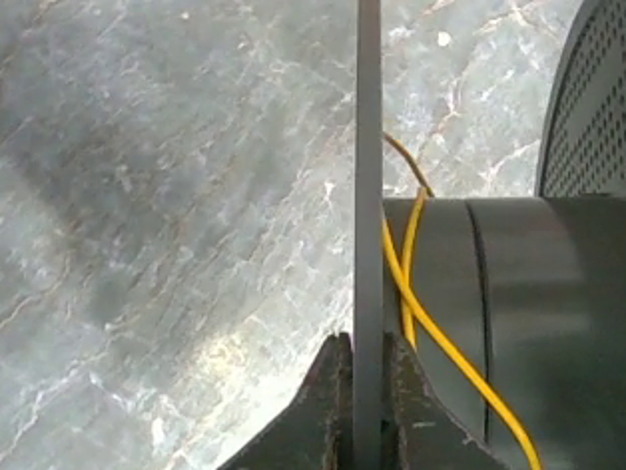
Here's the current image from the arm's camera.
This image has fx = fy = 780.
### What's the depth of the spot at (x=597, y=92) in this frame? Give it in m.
0.193 metres

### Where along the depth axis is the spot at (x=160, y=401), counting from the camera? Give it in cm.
32.1 centimetres

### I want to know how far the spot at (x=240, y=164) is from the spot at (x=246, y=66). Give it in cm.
4.0 centimetres

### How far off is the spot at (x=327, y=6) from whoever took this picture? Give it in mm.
344 millimetres

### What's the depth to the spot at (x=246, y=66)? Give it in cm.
32.6 centimetres

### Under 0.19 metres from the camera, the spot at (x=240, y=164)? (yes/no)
no

